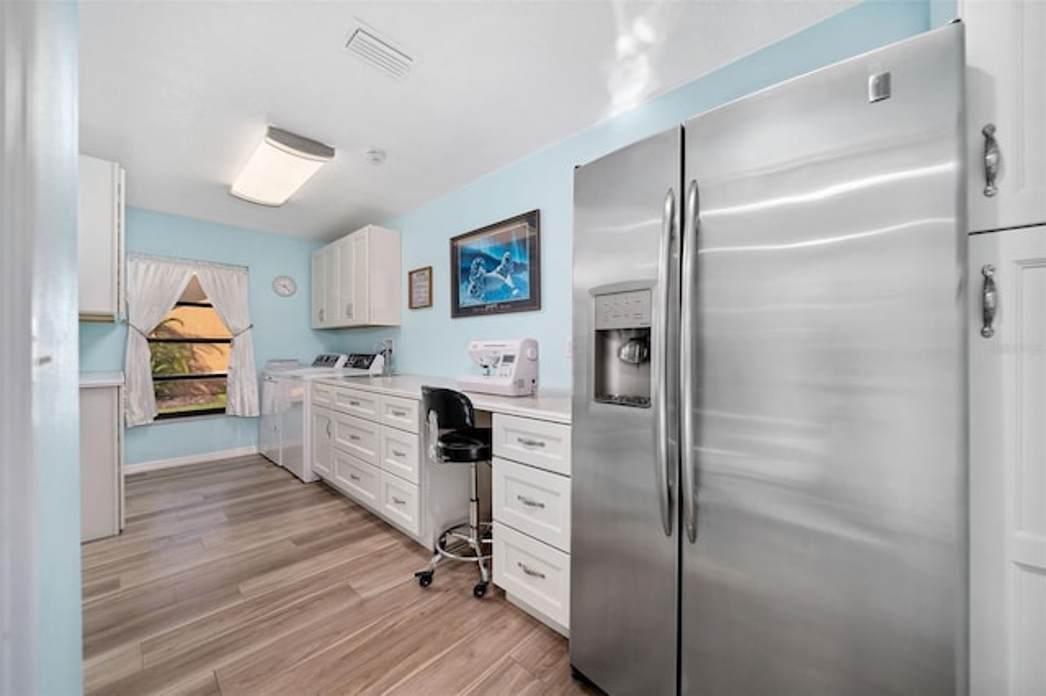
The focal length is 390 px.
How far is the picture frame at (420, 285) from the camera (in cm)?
357.8
